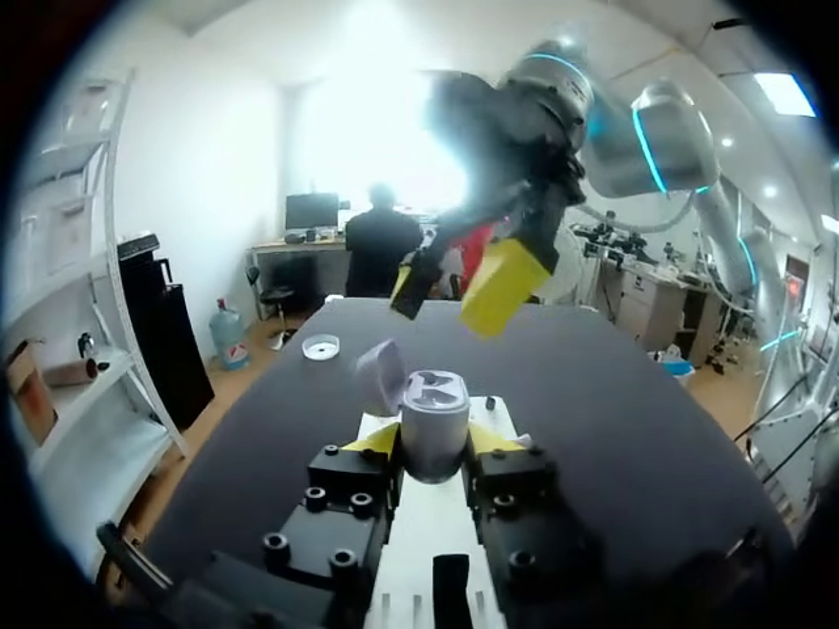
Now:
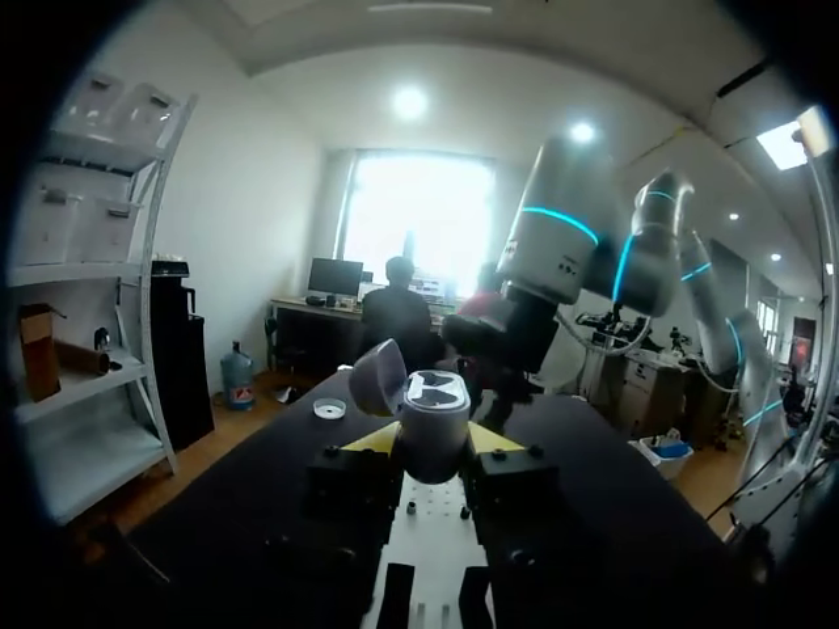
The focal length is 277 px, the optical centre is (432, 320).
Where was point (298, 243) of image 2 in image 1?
[267, 185]
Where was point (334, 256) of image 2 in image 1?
[308, 189]
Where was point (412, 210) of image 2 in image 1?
[384, 131]
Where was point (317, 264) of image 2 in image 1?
[292, 201]
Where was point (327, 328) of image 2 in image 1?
[310, 262]
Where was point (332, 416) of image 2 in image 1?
[324, 355]
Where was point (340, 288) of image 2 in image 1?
[318, 221]
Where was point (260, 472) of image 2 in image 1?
[251, 447]
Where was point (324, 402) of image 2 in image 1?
[314, 341]
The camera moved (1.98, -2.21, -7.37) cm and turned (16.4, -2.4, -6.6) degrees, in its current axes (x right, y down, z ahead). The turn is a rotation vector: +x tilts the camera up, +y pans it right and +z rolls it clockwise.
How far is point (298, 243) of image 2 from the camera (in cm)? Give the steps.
Same point in image 1: (267, 185)
Lens distortion: too large to triangulate
Depth ≈ 244.5 cm
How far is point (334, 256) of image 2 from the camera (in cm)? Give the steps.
Same point in image 1: (308, 189)
Lens distortion: too large to triangulate
Depth ≈ 272.1 cm
